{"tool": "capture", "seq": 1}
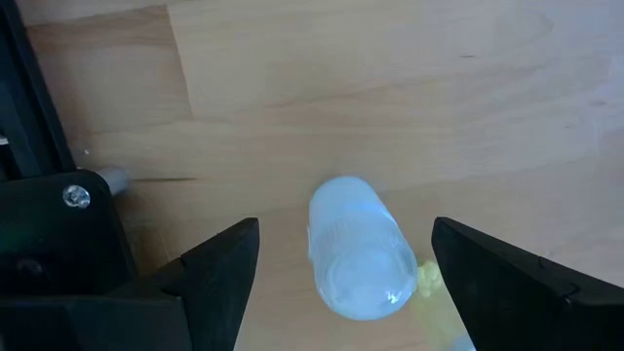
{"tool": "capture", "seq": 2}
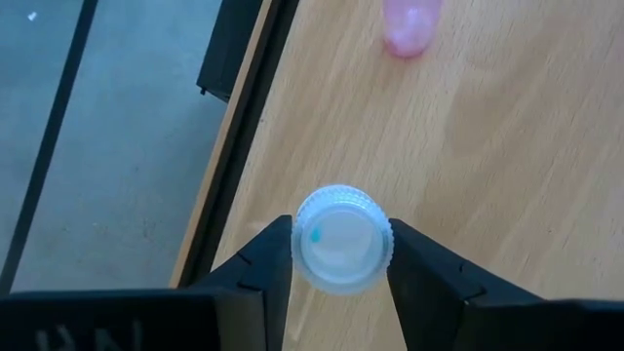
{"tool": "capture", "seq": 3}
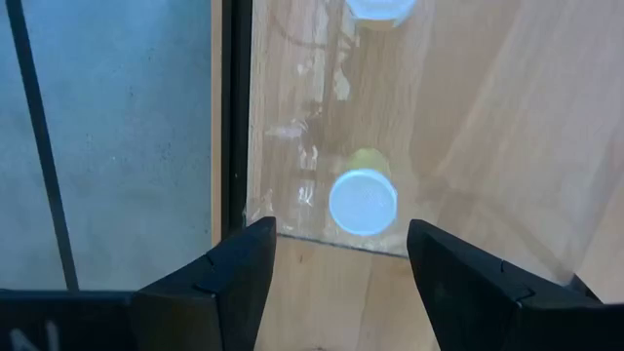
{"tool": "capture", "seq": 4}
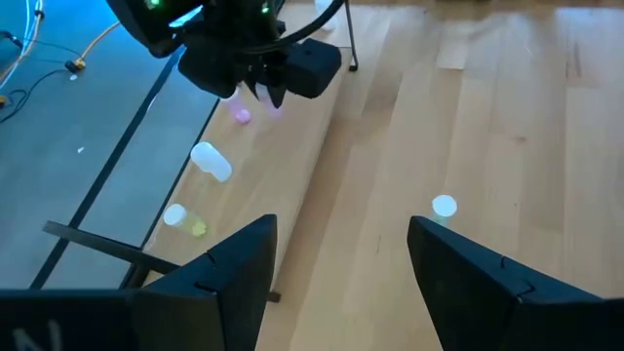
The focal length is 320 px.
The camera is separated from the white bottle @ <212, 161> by 417 millimetres.
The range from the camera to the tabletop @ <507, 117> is 455 millimetres.
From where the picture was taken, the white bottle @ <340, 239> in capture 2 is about 96 millimetres away.
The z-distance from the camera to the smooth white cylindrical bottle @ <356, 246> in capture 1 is 95 millimetres.
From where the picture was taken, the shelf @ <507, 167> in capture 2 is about 144 millimetres away.
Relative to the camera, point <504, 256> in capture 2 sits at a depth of 143 millimetres.
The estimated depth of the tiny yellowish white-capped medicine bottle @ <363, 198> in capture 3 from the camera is 119 millimetres.
